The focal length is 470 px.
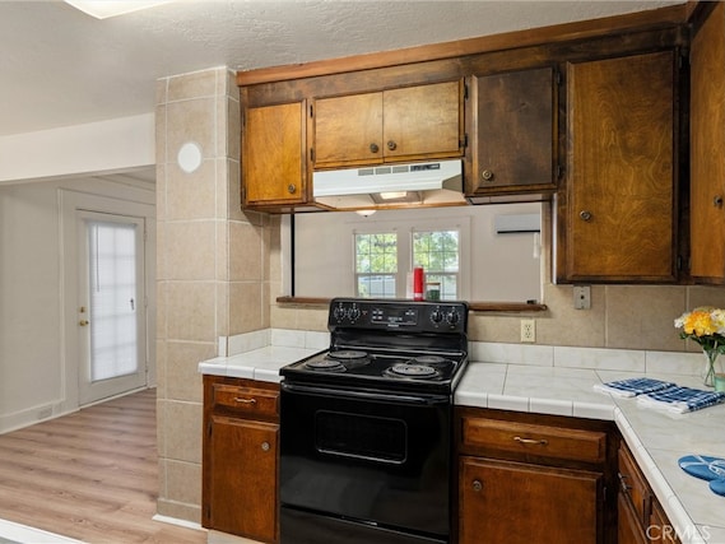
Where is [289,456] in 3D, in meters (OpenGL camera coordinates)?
(-0.31, -0.79, -2.00)

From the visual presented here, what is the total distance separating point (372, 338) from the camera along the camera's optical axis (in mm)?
2446

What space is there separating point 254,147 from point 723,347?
2226 mm

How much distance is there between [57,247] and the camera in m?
4.43

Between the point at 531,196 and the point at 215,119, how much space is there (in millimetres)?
1622

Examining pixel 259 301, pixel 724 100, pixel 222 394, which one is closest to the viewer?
pixel 724 100

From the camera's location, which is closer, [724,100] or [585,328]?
[724,100]

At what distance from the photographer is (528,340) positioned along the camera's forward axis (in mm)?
2299

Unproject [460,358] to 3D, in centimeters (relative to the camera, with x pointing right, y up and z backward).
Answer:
(46, -40, -219)

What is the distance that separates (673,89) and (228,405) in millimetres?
2305

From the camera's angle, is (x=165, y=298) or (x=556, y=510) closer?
(x=556, y=510)

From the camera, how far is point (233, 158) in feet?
8.09

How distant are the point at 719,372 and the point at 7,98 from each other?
4.02 m

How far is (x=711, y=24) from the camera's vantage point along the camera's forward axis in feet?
5.27

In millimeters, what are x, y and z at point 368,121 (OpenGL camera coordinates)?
(30, 720, -2243)

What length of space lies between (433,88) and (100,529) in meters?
2.82

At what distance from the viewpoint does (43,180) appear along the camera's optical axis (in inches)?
141

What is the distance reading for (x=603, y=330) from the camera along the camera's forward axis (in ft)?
7.20

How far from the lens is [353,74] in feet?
7.46

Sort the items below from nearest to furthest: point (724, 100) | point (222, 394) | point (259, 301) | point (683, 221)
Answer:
1. point (724, 100)
2. point (683, 221)
3. point (222, 394)
4. point (259, 301)

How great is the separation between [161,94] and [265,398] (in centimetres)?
173

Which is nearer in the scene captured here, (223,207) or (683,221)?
(683,221)

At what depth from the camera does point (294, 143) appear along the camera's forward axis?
2.37 meters
